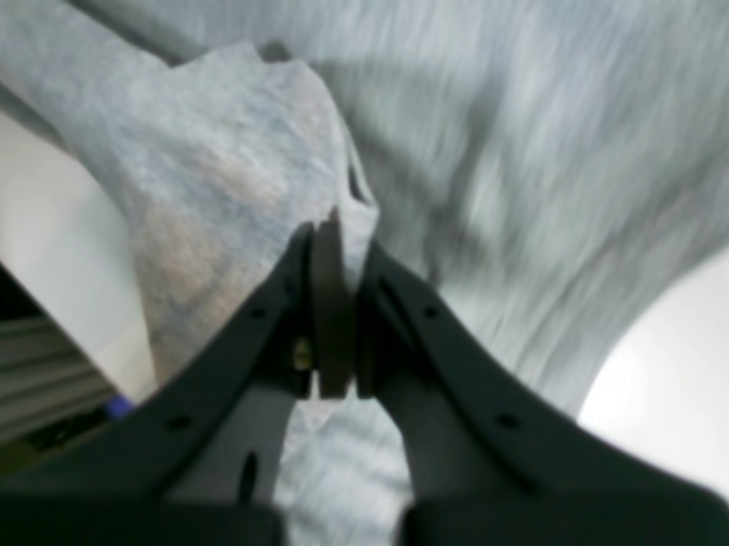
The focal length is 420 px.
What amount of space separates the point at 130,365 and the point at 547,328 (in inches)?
8.91

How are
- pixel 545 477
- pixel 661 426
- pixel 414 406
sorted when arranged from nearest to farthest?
pixel 545 477
pixel 414 406
pixel 661 426

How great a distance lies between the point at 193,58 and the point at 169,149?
0.155 ft

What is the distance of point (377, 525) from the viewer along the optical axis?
0.20m

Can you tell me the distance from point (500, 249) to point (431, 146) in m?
0.05

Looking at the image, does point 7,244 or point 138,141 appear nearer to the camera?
point 138,141

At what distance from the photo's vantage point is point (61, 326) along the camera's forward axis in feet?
0.83

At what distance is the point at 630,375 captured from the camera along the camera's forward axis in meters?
0.17

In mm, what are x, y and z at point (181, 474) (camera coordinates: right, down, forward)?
(-23, 25, 50)

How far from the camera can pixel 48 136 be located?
24.7 cm

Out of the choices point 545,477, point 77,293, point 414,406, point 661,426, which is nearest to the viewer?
point 545,477

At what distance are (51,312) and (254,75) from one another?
20.3cm

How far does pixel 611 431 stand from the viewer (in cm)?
16.8

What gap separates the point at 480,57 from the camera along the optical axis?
17.5 centimetres

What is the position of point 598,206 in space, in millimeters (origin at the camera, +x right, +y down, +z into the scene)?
(90, -26, 165)

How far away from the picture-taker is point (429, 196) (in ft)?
0.60

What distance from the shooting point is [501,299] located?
6.99 inches

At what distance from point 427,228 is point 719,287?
10.8cm

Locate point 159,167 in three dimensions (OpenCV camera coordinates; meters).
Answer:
(-0.095, -0.049, 0.188)

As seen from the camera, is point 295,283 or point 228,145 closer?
point 295,283

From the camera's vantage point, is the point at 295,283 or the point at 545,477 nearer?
the point at 545,477

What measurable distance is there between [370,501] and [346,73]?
200 mm

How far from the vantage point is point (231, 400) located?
0.204 feet
